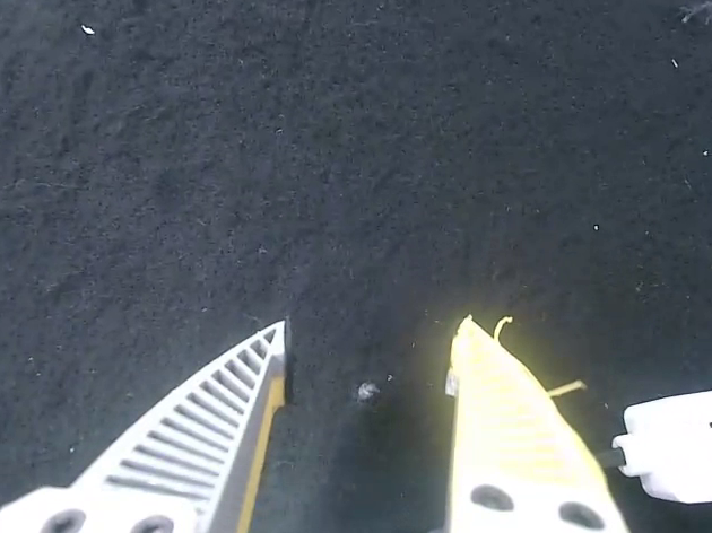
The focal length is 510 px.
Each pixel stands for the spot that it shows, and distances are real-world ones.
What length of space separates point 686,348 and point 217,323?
166 millimetres

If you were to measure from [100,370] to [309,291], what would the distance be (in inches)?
3.05

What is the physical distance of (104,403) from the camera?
0.174 m

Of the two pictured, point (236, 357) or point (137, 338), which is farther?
point (137, 338)

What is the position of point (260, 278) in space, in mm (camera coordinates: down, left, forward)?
(4, 36, 192)

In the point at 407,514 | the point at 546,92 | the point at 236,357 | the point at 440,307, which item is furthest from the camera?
the point at 546,92

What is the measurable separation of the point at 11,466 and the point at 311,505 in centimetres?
9.9

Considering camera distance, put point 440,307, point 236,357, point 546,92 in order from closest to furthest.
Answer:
point 236,357
point 440,307
point 546,92

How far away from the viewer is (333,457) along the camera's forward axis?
168 millimetres

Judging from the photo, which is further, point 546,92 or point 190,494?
point 546,92

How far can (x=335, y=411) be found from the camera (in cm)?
17.4

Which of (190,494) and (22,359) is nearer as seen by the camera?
(190,494)

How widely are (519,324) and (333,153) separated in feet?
0.327

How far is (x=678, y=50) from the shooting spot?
9.31 inches

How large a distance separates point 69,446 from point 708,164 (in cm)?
26.2

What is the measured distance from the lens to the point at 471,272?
0.194 meters

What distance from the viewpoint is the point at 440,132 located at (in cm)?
21.8

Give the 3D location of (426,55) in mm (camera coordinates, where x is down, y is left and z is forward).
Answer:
(-96, -32, 234)

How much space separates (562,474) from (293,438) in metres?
0.109

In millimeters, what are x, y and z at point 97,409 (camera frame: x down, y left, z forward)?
(48, 87, 173)

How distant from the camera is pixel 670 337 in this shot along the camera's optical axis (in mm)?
185

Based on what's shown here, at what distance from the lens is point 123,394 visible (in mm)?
175

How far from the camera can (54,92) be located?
0.223m
